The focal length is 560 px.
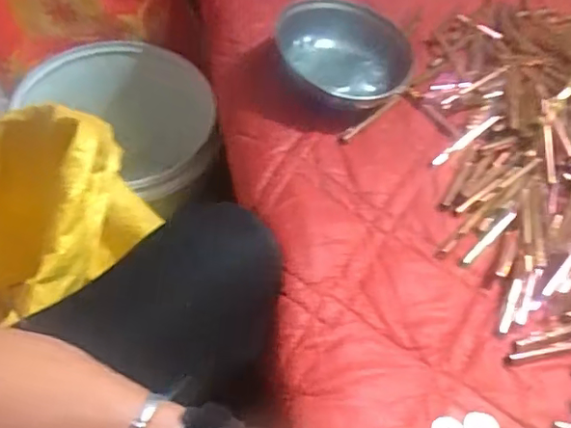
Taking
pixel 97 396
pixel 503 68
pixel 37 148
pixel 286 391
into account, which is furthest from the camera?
pixel 37 148

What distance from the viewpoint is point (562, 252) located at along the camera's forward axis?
1.567 feet

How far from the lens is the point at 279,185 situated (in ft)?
1.719

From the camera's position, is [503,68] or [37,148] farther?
[37,148]

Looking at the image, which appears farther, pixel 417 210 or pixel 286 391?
pixel 417 210

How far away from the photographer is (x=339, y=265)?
482mm

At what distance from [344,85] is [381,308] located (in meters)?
0.263

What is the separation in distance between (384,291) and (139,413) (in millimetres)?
223

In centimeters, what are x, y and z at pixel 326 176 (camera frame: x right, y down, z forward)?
(4.0, -3.5, 53.6)

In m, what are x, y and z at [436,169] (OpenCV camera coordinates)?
(0.151, -0.045, 0.550)

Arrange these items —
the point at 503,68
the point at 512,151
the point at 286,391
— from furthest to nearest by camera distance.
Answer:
1. the point at 503,68
2. the point at 512,151
3. the point at 286,391

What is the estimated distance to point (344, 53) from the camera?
63.0cm

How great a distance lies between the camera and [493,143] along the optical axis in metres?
0.557

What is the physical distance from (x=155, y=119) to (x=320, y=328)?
0.619 metres

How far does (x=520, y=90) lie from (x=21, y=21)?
0.718m

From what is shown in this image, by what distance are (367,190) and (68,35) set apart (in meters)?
0.597

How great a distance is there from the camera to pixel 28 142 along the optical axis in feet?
2.202

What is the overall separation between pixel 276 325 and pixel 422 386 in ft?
0.411

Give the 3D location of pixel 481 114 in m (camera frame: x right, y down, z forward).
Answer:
(0.210, -0.107, 0.584)

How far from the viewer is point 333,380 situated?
0.421 m

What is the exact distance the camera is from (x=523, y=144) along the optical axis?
1.811ft

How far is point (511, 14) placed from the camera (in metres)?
0.704
